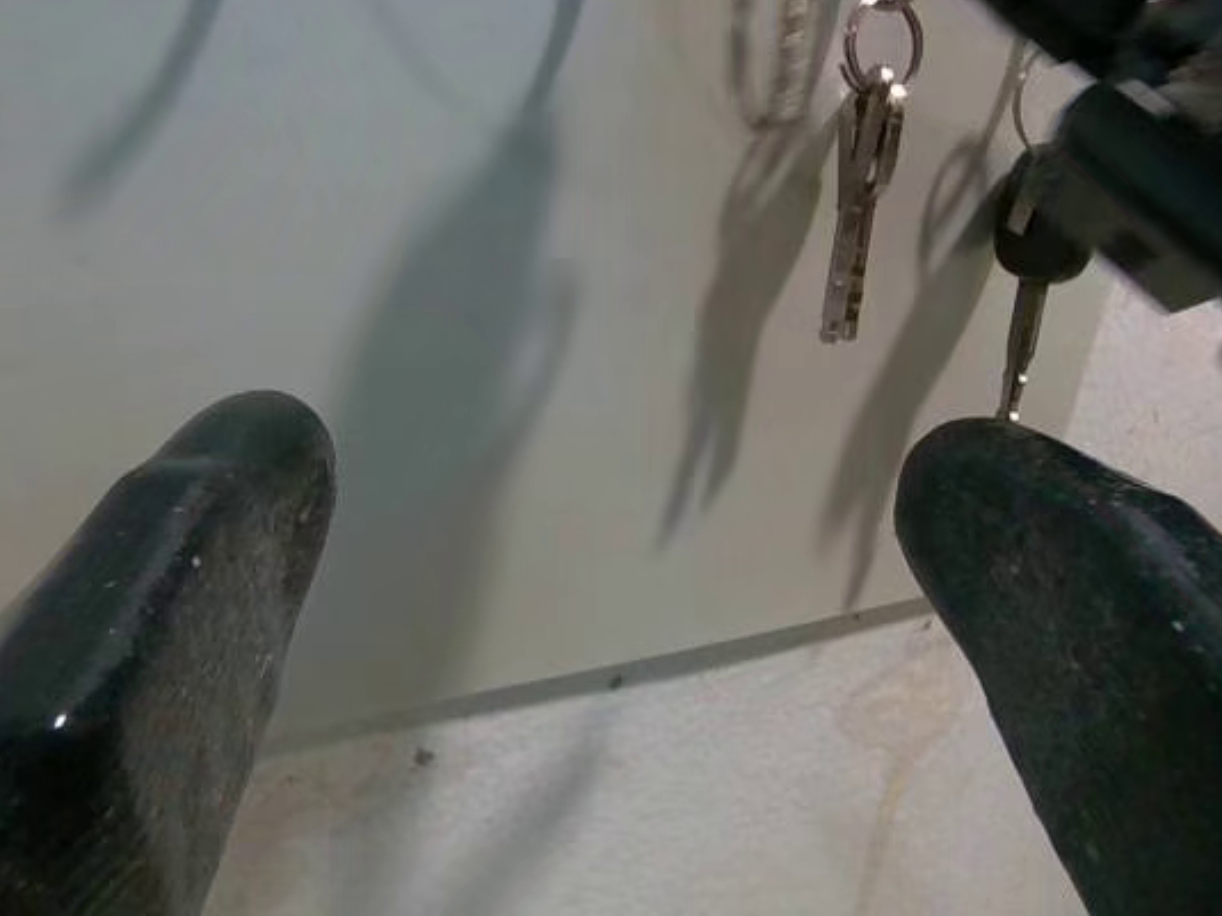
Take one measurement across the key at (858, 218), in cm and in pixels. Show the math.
Real size ≈ 6.1 cm
Opposite edges: (842, 339), (878, 69)
Size in the image = √((878 - 842)² + (339 - 69)²) = 272 px
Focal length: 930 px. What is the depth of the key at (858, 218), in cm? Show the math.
Depth = focal length · real size / size in the image = 930 · 6.1 / 272 = 20.9 cm
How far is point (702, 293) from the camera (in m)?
0.218
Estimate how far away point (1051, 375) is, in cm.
28.9
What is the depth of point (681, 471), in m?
0.234
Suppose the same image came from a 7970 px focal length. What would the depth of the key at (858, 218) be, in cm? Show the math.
Depth = focal length · real size / size in the image = 7970 · 6.1 / 272 = 178.7 cm
